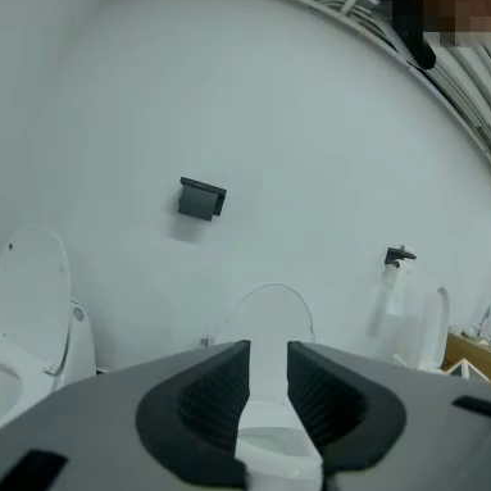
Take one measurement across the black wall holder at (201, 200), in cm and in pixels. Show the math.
Actual size ≈ 12.8 cm
Opposite edges: (194, 217), (204, 184)
Size in pixels = √((204 - 194)² + (217 - 184)²) = 34 px
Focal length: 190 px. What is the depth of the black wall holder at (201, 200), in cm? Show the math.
Depth = focal length · actual size / size in pixels = 190 · 12.8 / 34 = 71.5 cm
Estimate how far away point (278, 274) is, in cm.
88.8
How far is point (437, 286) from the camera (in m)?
1.239
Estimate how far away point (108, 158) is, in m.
0.650
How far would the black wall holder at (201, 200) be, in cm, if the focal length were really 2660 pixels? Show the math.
Depth = focal length · actual size / size in pixels = 2660 · 12.8 / 34 = 1001.4 cm
